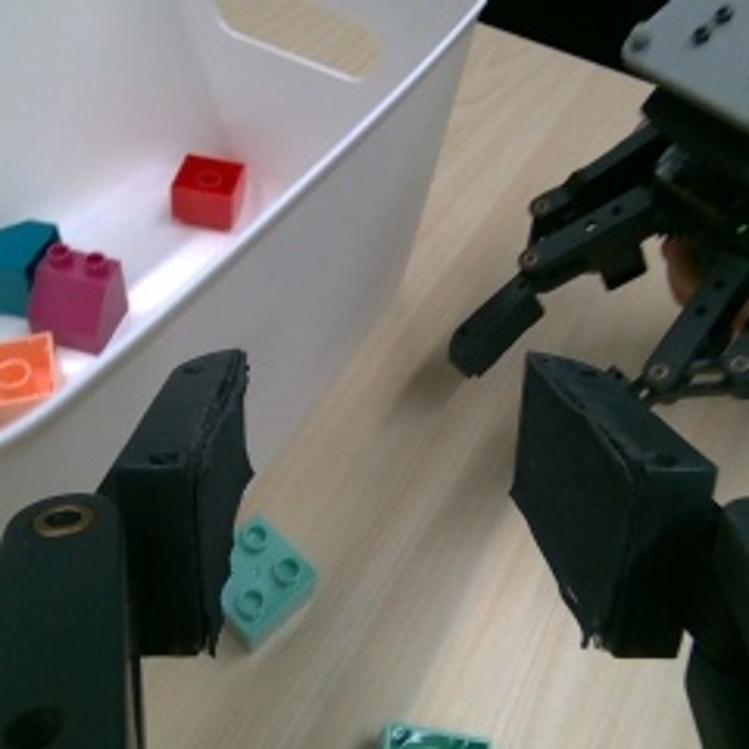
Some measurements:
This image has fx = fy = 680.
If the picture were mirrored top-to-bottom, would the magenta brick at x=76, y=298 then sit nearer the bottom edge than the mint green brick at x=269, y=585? yes
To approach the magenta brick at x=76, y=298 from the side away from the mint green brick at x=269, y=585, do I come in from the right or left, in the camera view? left
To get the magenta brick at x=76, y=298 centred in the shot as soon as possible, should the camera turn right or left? left
